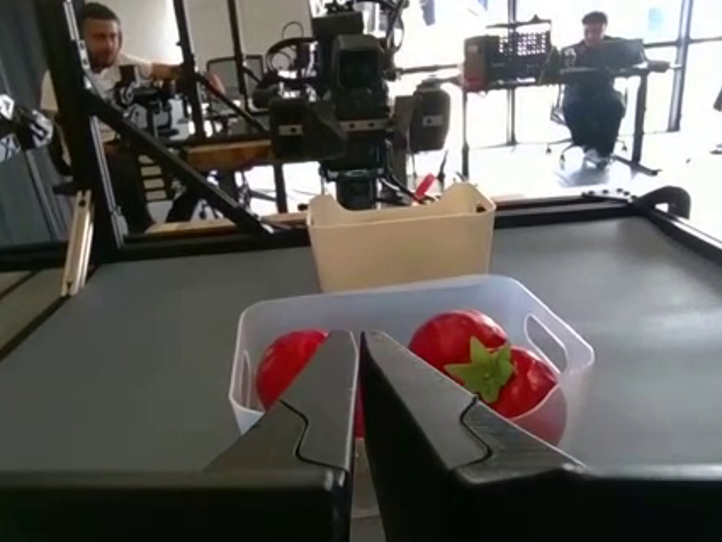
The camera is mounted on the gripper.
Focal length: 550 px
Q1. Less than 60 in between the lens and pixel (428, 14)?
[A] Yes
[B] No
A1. B

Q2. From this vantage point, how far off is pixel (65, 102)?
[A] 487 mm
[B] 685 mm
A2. B

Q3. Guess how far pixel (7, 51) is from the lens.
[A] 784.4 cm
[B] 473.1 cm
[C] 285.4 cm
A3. C

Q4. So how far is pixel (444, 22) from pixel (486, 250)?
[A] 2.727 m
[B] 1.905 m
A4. A

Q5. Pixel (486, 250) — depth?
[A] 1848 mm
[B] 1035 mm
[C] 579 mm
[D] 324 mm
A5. C

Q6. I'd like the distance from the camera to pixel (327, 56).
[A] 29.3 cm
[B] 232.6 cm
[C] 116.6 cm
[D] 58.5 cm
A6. D

